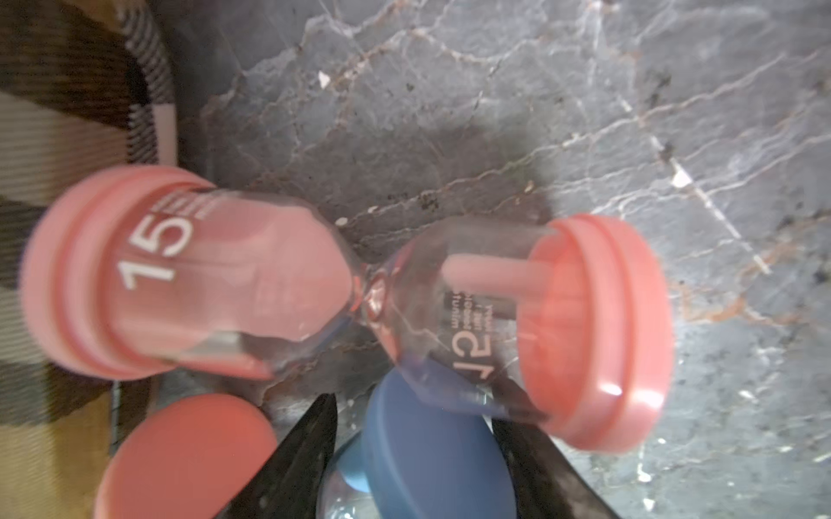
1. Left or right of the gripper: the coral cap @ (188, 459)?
Hmm, left.
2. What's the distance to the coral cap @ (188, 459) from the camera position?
Maybe 8.1cm.
